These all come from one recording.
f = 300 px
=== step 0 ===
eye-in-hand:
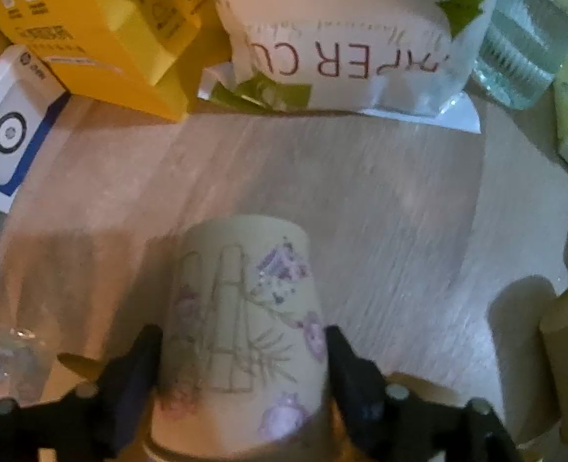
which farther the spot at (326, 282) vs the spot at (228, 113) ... the spot at (228, 113)
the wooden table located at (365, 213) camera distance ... 15.4 cm
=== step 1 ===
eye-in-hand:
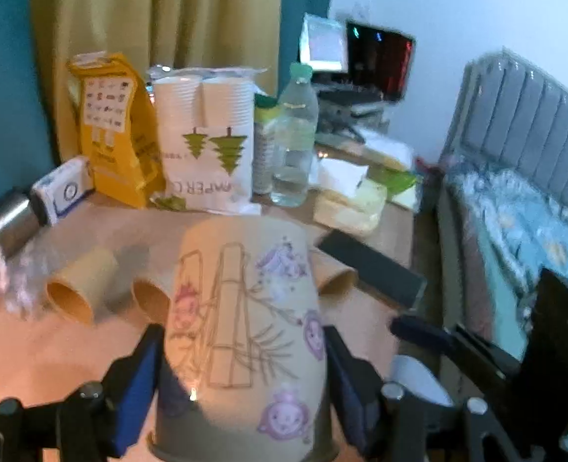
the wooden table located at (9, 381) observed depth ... 19.4 cm
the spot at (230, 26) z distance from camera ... 66.6 cm
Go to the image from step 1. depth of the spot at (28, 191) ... 34.4 cm
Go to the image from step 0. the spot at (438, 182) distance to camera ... 15.8 cm
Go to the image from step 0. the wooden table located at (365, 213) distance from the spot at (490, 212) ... 8.2 cm
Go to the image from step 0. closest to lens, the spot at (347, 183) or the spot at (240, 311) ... the spot at (240, 311)
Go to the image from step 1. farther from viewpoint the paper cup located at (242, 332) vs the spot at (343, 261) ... the spot at (343, 261)
